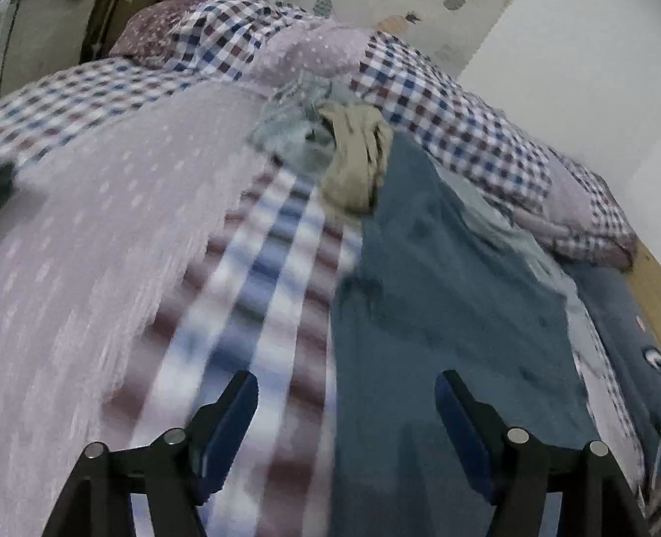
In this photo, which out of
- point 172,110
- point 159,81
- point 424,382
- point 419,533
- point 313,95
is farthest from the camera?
point 313,95

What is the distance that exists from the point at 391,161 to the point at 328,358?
0.813ft

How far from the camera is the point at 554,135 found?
0.983 m

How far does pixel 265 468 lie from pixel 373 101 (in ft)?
2.323

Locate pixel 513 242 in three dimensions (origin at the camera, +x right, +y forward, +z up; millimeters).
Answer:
(411, 596, 66)

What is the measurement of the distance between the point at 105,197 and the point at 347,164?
10.49 inches

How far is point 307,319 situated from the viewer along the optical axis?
224 millimetres

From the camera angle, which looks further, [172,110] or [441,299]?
[172,110]

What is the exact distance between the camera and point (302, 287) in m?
0.249

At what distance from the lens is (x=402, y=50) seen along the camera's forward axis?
64.6 centimetres

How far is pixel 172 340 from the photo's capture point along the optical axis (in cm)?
15.0

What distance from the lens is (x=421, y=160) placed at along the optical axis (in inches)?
13.75

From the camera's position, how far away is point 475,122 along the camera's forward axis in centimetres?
64.8

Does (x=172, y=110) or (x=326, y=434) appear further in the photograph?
(x=172, y=110)

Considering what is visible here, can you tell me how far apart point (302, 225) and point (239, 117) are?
271mm

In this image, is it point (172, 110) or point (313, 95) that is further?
point (313, 95)

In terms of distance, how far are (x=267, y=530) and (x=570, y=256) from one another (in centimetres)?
117.7

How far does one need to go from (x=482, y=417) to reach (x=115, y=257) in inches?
8.97

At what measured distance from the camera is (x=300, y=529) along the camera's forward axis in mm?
112

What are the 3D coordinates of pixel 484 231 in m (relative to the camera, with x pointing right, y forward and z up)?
(0.268, 0.482, 0.069)

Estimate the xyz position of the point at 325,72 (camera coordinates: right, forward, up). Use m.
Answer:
(-0.016, 0.579, 0.444)

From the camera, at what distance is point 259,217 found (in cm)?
28.9

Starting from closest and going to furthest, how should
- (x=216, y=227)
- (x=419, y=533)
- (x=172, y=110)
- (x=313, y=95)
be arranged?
(x=419, y=533) < (x=216, y=227) < (x=172, y=110) < (x=313, y=95)
